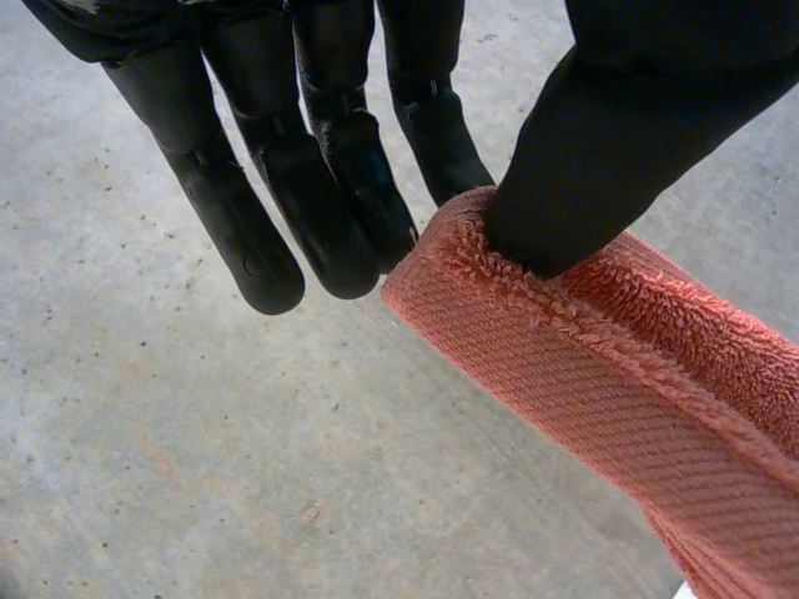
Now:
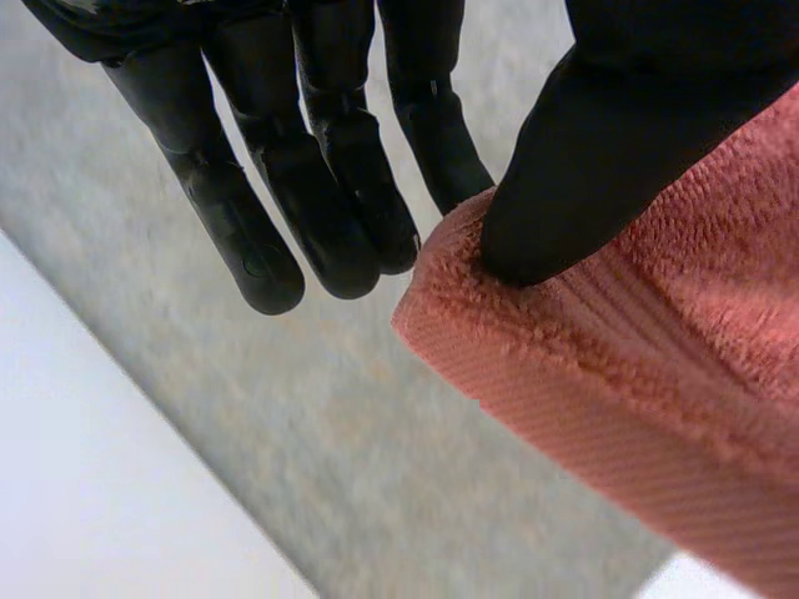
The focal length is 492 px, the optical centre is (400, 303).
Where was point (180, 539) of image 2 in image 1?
out of view
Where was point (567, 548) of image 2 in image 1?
out of view
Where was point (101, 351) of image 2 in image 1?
out of view
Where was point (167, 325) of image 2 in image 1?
[27, 477]
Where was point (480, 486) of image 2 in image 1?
out of view
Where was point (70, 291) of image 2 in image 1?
out of view
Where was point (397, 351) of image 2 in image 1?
[285, 509]
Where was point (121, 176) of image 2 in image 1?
[3, 309]
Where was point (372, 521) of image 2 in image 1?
out of view
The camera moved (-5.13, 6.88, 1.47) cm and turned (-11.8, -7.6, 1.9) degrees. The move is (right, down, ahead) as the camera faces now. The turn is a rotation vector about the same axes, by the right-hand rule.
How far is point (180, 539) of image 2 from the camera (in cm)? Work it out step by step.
In image 1: out of view, so can't triangulate
Estimated depth ≈ 51.3 cm
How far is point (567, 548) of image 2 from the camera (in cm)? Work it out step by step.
In image 1: out of view, so can't triangulate
Estimated depth ≈ 63.6 cm
